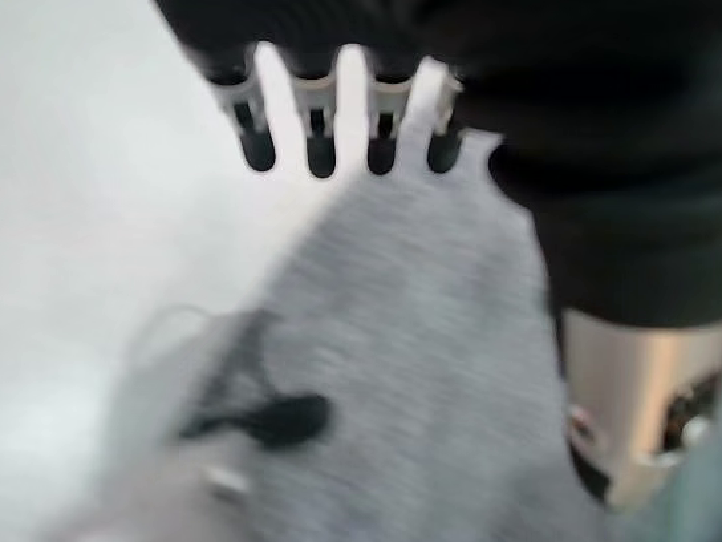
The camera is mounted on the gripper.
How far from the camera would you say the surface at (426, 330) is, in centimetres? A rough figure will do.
67 cm
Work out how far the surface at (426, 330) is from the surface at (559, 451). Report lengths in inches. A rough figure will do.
11 in
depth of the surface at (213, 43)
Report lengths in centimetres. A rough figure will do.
9 cm
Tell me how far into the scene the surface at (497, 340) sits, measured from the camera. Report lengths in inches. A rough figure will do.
27 in
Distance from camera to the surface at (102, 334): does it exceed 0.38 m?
Yes
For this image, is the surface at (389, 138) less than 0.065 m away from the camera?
No
